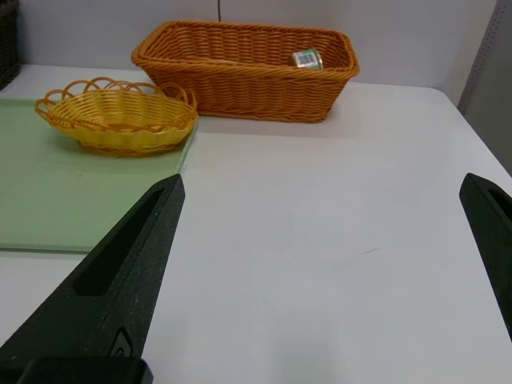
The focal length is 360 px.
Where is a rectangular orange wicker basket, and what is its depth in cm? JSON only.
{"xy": [245, 68], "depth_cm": 43.8}
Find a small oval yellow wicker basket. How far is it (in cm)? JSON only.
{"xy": [118, 117], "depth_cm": 46.2}
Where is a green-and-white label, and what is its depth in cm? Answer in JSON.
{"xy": [306, 57], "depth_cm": 52.4}
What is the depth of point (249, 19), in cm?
58.6
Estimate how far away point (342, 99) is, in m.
0.592
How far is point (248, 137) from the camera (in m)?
0.482
